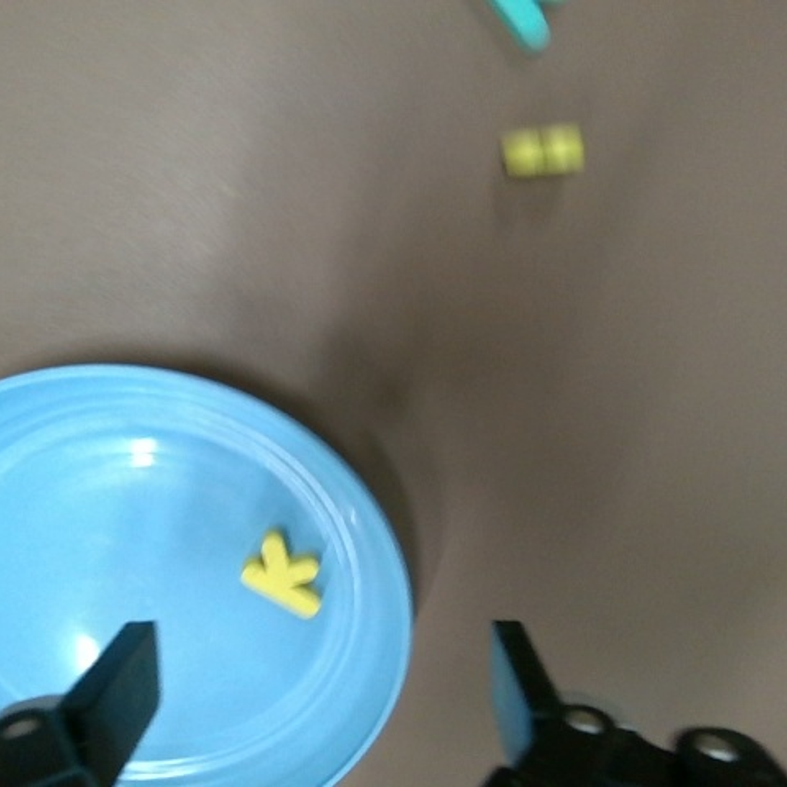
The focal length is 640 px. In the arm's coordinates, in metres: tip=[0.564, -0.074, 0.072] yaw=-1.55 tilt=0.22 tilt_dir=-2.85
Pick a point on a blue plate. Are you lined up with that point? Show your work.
Blue plate: at (33, 541)
Going straight down, the gripper lands at: (325, 519)
Error right in the image ~ -0.105 m
Error up in the image ~ -0.006 m
Image right, in the arm's axes = (cos(yaw), sin(yaw)) = (cos(-1.55), sin(-1.55)) = (0.021, -1.000)
Image up, in the arm's axes = (-sin(yaw), cos(yaw)) = (1.000, 0.021)
Move = error right * image right + error up * image up = -0.105 * (0.021, -1.000) + (-0.006) * (1.000, 0.021) = (-0.008, 0.105) m
Goal = tip + move = (0.564, -0.074) + (-0.008, 0.105) = (0.556, 0.031) m
Distance to move = sqrt((-0.008)**2 + 0.105**2) = 0.105 m
Lined up (within 0.02 m)? 0.105 >= 0.02, so no
